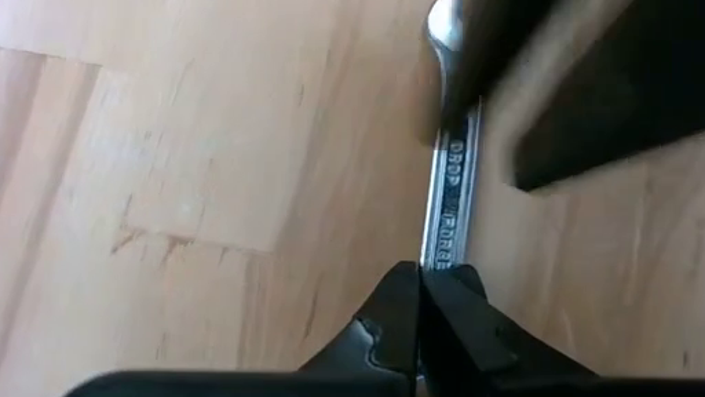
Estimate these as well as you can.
* **estimated 3D distance, the silver wrench located at [448, 178] to the surface at [496, 124]:** 1.8 cm
* **estimated 3D distance, the surface at [329, 46] to the surface at [512, 283]:** 7.2 cm
* **estimated 3D distance, the surface at [415, 26] to the surface at [388, 327]:** 7.5 cm
* **estimated 3D distance, the surface at [22, 319] to the surface at [181, 53]:** 7.1 cm
* **camera depth of the surface at [415, 26]:** 11.0 cm
* **depth at the silver wrench located at [448, 178]:** 10.8 cm
